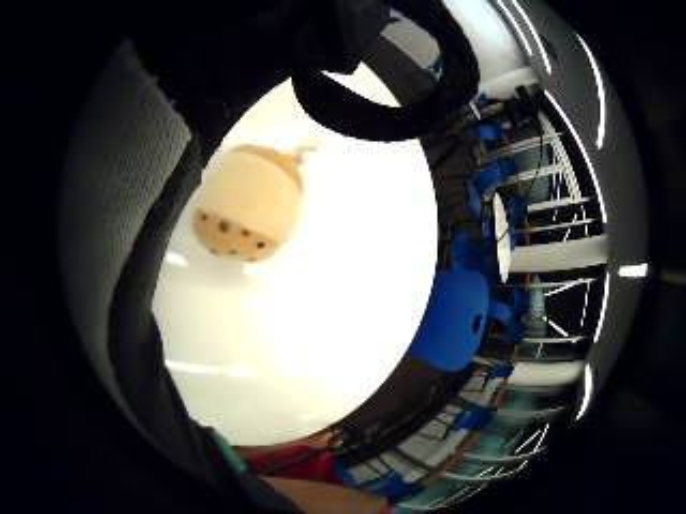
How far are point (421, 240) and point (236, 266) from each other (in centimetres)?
39.9

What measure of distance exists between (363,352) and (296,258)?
9.18 inches

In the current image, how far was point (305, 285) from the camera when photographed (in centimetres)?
23.9

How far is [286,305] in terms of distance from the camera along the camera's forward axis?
0.222 m

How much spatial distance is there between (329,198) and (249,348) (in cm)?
26.7

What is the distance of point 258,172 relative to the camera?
12.8cm

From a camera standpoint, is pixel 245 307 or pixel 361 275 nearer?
pixel 245 307

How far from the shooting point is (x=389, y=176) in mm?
332

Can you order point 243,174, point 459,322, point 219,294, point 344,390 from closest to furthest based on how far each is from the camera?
point 243,174 → point 219,294 → point 344,390 → point 459,322

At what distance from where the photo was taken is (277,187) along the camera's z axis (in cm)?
14.1

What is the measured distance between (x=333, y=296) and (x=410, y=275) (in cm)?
20.5

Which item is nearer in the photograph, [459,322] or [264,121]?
[264,121]

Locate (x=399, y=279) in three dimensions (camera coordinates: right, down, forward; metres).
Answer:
(0.115, 0.072, 0.350)

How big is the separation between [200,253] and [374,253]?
0.282 meters

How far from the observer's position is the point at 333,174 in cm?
26.4

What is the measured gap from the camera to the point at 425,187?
41.6cm

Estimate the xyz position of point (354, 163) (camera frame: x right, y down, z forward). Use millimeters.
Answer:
(12, -159, 286)

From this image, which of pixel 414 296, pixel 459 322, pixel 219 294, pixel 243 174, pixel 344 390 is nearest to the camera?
pixel 243 174

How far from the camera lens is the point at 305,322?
23.7cm

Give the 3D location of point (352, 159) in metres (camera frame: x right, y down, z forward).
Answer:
(0.008, -0.167, 0.283)

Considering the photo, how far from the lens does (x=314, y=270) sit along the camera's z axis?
0.246 m

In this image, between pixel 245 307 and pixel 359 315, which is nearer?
pixel 245 307

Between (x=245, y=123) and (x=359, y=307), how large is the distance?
36.8cm
